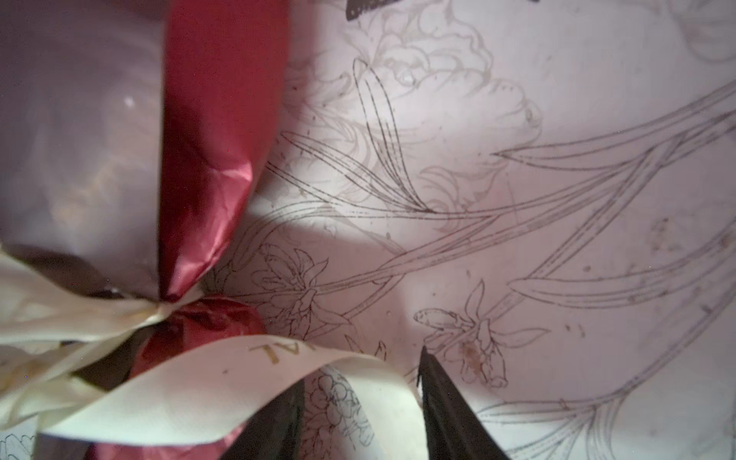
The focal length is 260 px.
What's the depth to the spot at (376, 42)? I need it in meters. Approximately 0.100 meters.
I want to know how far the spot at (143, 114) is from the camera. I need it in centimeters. Around 5.3 centimeters.
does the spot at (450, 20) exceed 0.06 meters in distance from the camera Yes
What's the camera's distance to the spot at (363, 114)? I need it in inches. Maybe 4.1 inches.
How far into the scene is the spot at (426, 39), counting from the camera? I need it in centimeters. It's about 9.5 centimeters away.
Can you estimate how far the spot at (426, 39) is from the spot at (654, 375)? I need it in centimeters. Around 13.4 centimeters.
